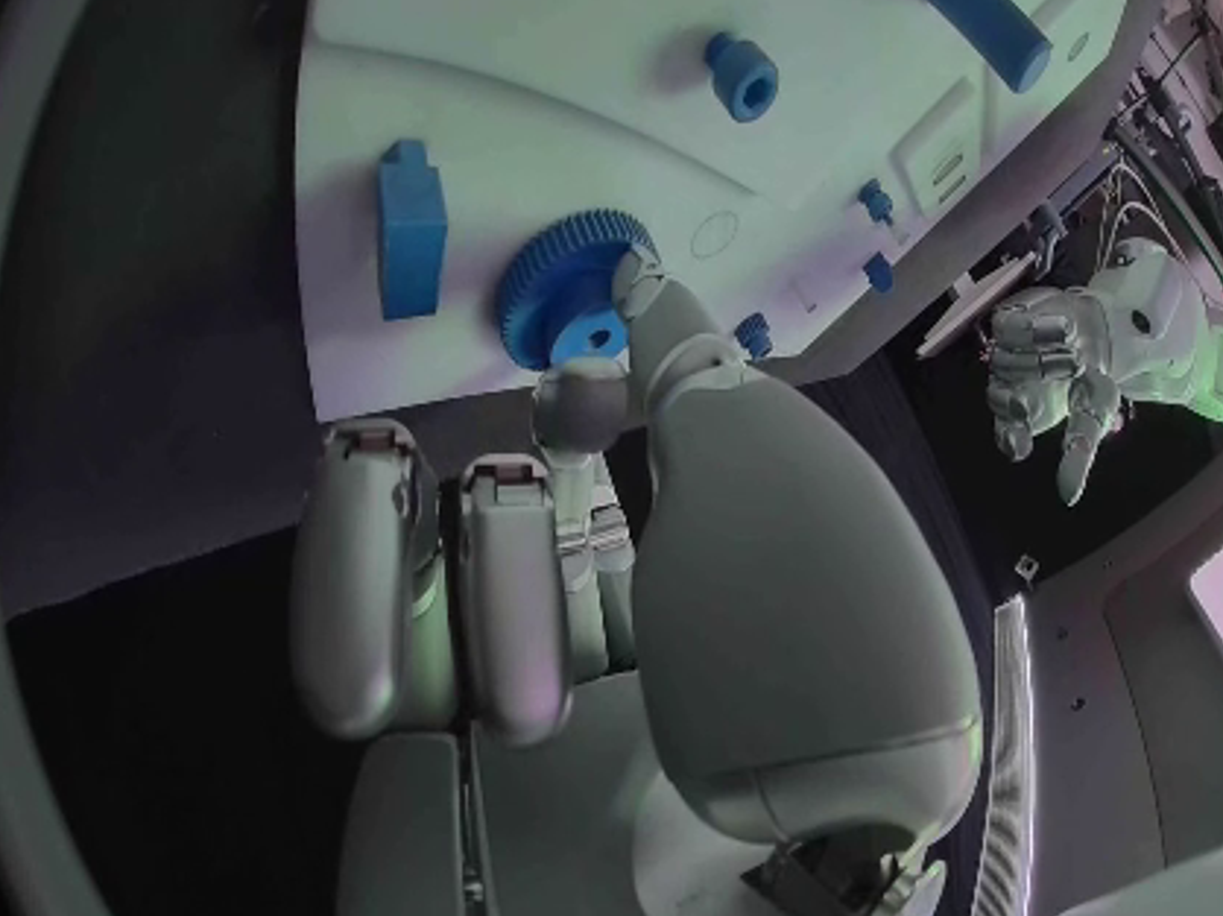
<question>For this image, determine the depth of the blue block.
A) 3.3 cm
B) 5.8 cm</question>
<answer>B) 5.8 cm</answer>
<question>From where this photo was taken, how far away is the spool?
A) 17.0 cm
B) 10.6 cm
C) 6.7 cm</question>
<answer>C) 6.7 cm</answer>
<question>how long the blue block in real life
A) 5.0 cm
B) 3.1 cm
C) 1.9 cm
D) 1.2 cm</question>
<answer>B) 3.1 cm</answer>
